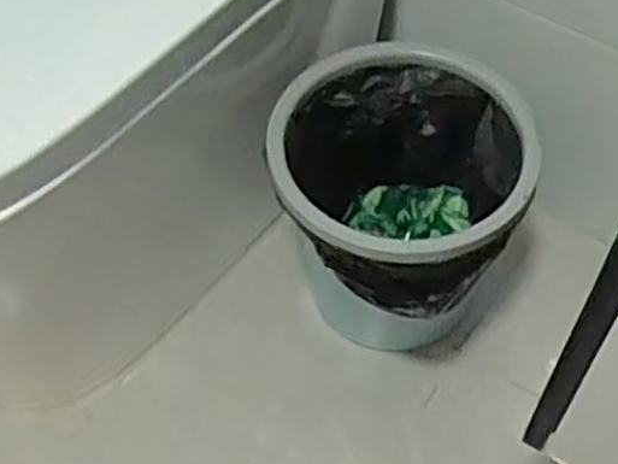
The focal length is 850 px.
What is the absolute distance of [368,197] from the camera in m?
1.02

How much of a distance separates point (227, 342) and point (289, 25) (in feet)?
1.23

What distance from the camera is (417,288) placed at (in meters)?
0.81

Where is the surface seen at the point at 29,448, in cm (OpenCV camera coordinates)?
(-31.6, 24.6, 100.9)

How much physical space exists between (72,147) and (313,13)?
378 mm

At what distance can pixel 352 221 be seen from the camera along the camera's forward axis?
1.02 metres

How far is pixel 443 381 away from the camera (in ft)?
3.25

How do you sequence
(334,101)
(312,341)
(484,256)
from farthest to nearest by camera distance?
(312,341), (334,101), (484,256)

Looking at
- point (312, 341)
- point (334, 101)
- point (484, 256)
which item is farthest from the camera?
point (312, 341)

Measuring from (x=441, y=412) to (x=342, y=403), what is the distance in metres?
0.11

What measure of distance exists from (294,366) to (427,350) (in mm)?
159

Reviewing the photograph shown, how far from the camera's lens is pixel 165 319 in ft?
3.40

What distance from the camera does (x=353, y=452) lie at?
93.6 centimetres

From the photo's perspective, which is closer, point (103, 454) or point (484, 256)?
point (484, 256)

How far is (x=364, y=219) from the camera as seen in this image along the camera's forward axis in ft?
3.36

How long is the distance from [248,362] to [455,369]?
0.24m

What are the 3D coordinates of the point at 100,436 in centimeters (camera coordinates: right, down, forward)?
(-22.0, 21.7, 93.7)

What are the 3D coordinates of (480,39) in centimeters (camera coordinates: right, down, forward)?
(21.2, -24.0, 103.4)

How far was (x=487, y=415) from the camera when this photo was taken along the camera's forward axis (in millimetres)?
958

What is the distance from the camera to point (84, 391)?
101.7 cm

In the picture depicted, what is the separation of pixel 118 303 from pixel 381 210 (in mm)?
321

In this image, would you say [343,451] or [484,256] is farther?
[343,451]

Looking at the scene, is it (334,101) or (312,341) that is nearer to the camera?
(334,101)
